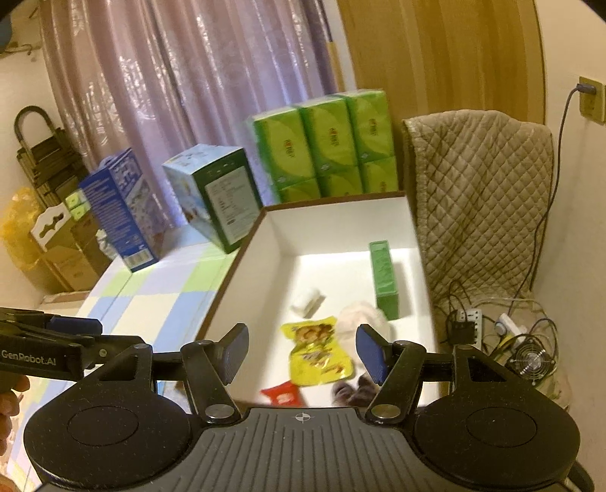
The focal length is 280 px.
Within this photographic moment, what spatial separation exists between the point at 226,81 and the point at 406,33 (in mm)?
974

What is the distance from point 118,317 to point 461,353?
62.9cm

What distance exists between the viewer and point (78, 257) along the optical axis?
3.248ft

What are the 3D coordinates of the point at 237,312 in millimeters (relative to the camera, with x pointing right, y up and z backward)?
(-85, -68, -360)

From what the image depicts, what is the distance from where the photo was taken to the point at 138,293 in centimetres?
56.1

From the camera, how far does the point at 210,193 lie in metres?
0.51

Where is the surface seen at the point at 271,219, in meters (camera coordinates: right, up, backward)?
(-0.052, 0.071, -0.479)

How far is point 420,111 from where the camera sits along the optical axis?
1.629 feet

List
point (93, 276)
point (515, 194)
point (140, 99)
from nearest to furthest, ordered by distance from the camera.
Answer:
point (515, 194) < point (93, 276) < point (140, 99)

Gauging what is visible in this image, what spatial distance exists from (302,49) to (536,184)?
0.99 metres

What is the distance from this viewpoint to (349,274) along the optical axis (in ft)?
1.51

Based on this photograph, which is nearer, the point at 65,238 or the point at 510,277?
the point at 510,277

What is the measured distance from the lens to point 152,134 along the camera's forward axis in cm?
128.2

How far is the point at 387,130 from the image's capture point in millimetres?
459

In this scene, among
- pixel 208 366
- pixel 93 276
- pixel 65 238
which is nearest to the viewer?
pixel 208 366

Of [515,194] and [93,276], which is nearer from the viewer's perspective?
[515,194]

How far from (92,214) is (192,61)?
87.1cm

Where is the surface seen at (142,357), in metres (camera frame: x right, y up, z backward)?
(-0.049, -0.030, -0.074)

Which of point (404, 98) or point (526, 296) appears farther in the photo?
point (526, 296)

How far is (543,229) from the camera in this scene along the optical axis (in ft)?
1.75

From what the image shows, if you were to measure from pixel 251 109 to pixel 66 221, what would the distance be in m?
1.16

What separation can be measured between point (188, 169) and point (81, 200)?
113.8cm

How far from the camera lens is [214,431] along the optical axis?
4.9 cm
